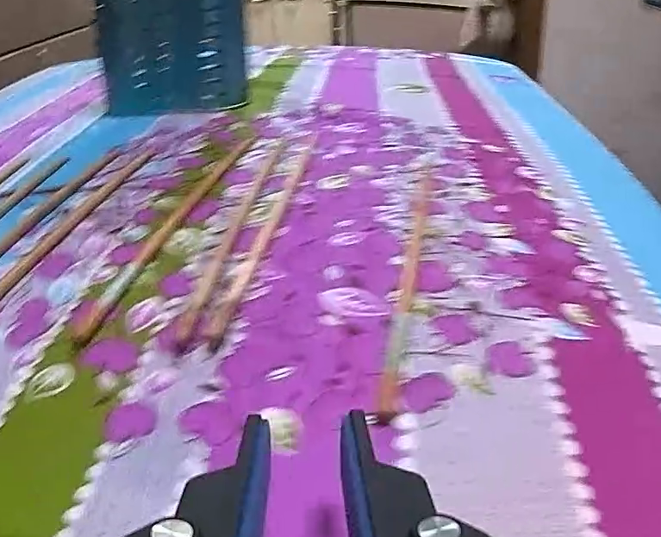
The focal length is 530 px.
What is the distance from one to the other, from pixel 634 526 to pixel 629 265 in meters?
0.165

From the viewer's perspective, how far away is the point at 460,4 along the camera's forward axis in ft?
5.376

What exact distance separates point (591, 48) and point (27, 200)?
1.655 m

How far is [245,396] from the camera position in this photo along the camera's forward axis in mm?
179

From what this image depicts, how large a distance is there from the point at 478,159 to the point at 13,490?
34.8 cm

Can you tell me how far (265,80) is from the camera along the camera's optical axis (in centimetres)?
57.2

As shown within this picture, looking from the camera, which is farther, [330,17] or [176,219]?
[330,17]

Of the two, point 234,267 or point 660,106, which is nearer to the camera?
point 234,267

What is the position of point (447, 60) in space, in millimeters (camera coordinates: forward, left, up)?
(715, -171, 302)

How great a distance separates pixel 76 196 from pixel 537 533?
324mm

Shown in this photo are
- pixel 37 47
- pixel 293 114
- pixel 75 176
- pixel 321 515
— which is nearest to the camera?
pixel 321 515

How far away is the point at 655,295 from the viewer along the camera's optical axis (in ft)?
0.768

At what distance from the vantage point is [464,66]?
69.0 cm

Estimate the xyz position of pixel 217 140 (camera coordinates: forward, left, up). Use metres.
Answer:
(0.401, 0.087, 0.101)

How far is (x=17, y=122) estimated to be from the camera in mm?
502

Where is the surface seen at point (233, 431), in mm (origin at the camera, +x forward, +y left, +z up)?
(165, 32, -53)

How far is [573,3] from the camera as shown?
1.355 meters

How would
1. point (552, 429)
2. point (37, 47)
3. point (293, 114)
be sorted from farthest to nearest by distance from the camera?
point (37, 47), point (293, 114), point (552, 429)

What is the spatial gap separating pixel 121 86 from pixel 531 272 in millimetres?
406

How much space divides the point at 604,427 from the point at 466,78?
543mm

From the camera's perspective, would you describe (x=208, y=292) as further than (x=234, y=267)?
No

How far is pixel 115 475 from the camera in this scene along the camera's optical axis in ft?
0.485

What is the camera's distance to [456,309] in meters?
0.222
